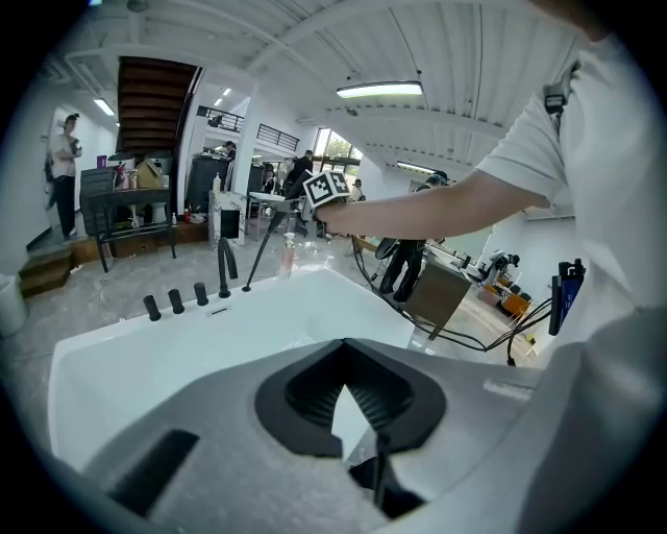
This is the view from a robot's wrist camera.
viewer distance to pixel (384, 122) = 8 ft.
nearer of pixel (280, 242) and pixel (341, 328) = Pixel (341, 328).
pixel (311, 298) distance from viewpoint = 3 ft.
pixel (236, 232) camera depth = 7 ft.
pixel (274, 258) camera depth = 8 ft.
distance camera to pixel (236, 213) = 7 ft.
